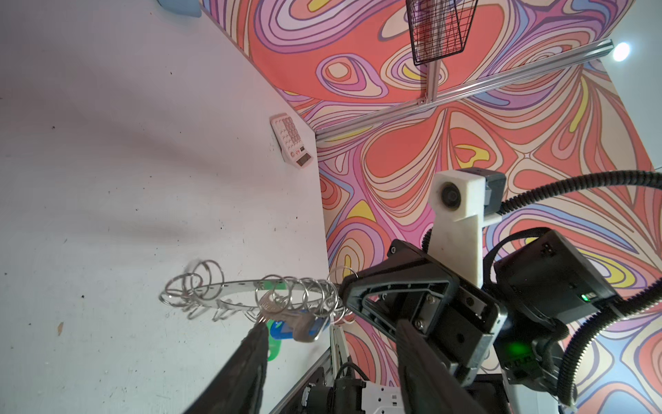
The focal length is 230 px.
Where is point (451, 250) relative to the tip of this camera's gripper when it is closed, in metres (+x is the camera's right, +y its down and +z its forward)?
(0.102, -0.014, 0.104)

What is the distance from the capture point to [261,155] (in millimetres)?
544

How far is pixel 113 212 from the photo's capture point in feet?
0.838

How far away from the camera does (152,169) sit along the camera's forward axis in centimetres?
30.3

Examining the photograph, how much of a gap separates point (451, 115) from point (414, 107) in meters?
0.132

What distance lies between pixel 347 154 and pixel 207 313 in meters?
0.732

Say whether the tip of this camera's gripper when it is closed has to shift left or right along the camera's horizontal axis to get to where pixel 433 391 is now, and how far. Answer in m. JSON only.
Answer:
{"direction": "right", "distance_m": 0.027}

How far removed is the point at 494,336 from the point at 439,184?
10.8 cm

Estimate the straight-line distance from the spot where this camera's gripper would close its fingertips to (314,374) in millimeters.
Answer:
603

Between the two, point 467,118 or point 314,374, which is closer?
point 314,374

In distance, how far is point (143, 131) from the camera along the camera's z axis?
0.987 feet

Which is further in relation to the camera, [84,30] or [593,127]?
[593,127]

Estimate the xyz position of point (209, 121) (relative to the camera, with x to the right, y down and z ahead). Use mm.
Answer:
(-219, -137, 411)

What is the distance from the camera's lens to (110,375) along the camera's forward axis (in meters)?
0.230

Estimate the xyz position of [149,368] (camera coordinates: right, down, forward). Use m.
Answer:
(-0.208, 0.174, 0.261)

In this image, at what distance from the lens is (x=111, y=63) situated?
0.279 metres

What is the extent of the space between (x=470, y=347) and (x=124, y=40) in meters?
0.488

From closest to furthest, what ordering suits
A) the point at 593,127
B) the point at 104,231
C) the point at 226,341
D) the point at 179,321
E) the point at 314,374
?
the point at 104,231
the point at 179,321
the point at 226,341
the point at 314,374
the point at 593,127

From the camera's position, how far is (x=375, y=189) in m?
0.877

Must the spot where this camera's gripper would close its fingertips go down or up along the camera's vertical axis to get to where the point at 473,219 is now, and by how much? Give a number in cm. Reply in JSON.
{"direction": "up", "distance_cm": 4.0}

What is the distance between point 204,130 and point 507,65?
3.009 ft

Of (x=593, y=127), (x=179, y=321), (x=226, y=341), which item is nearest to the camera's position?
(x=179, y=321)

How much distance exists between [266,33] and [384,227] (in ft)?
2.113

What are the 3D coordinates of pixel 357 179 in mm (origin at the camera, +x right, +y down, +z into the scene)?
(96, -90, 912)

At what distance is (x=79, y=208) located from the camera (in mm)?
230

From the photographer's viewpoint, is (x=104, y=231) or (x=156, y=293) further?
(x=156, y=293)

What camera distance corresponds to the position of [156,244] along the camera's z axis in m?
0.292
